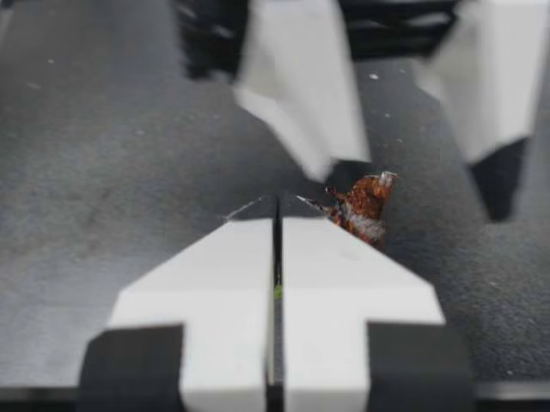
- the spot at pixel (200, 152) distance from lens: 16 inches
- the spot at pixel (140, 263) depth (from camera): 15 inches
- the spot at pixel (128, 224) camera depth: 15 inches
